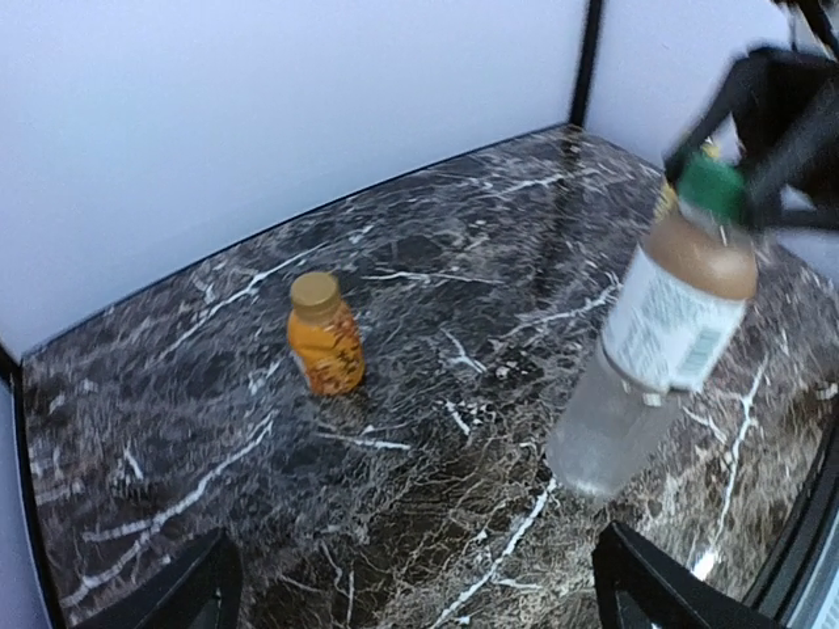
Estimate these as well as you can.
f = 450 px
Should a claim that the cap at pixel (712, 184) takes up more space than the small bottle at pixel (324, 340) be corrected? yes
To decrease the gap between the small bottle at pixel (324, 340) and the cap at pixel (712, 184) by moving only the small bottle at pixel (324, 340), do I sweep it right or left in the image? right
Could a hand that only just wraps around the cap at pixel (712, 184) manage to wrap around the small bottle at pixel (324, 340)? no
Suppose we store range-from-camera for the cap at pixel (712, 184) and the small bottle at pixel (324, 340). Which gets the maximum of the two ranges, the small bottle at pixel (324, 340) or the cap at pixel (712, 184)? the small bottle
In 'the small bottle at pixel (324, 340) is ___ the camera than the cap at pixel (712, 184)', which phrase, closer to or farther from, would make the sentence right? farther from
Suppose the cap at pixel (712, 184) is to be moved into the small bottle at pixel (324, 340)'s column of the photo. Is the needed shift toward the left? yes
